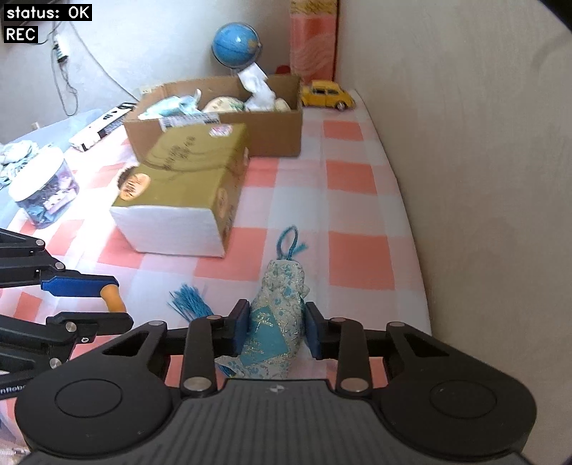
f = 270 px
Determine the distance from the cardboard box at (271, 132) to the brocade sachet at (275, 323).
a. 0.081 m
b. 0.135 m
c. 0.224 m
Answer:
c.
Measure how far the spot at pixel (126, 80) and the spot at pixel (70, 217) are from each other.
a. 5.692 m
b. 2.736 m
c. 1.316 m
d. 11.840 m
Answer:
c.
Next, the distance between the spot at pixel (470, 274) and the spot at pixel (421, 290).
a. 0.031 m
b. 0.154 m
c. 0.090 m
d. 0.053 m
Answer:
d.
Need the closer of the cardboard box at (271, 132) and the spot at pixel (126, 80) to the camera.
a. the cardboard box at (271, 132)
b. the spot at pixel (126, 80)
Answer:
a.
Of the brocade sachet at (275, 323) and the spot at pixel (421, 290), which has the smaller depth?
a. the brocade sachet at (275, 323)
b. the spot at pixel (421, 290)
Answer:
a.
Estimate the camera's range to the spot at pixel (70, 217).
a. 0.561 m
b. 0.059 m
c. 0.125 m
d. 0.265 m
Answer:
d.
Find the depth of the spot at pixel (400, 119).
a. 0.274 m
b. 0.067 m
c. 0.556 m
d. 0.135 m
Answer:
a.
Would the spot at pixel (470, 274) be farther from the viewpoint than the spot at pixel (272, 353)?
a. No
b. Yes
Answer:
b.
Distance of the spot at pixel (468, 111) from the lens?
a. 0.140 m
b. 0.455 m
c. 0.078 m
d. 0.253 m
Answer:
a.
